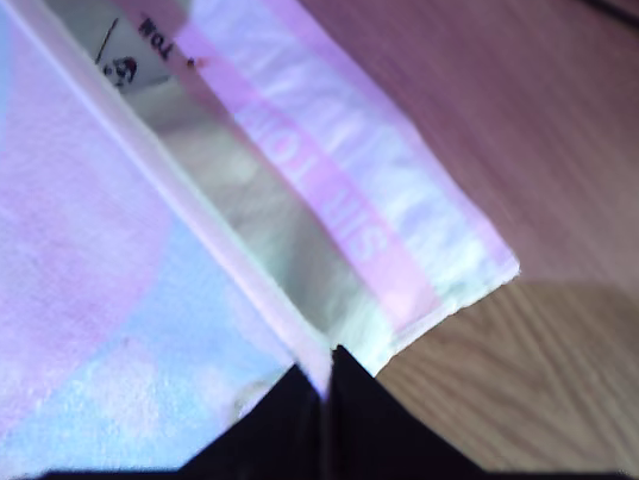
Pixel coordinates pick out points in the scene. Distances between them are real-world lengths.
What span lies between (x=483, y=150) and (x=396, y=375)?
0.102 meters

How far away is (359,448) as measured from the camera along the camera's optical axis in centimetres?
9.0

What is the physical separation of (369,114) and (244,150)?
0.183 feet

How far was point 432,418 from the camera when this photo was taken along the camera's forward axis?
0.704 feet

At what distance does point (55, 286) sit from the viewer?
0.194 m

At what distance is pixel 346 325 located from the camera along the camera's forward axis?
0.219 m

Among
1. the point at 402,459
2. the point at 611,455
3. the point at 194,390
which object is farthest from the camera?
the point at 611,455

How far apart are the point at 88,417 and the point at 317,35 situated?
0.180 meters

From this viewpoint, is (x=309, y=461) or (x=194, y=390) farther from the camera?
(x=194, y=390)

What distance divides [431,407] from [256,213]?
10.6 cm

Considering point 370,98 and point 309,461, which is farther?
point 370,98

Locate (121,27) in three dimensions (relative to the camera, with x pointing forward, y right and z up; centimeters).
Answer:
(23.7, -8.6, 9.2)

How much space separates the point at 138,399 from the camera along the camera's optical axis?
0.190 metres

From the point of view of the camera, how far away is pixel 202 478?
57 millimetres

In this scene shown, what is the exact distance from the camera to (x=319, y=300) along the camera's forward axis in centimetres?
22.0

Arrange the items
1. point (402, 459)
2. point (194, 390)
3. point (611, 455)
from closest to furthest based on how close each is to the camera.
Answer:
point (402, 459) → point (194, 390) → point (611, 455)

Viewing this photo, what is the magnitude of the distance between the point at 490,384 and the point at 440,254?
56mm

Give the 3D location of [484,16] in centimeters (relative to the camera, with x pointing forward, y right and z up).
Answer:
(24.2, 7.3, 9.9)

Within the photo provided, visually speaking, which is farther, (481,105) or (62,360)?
(481,105)

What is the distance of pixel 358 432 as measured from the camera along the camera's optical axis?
0.091 meters

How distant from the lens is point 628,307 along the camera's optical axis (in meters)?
0.224

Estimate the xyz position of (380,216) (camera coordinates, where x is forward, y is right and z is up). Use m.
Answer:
(0.227, 0.026, 0.010)

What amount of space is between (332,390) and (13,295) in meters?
0.144
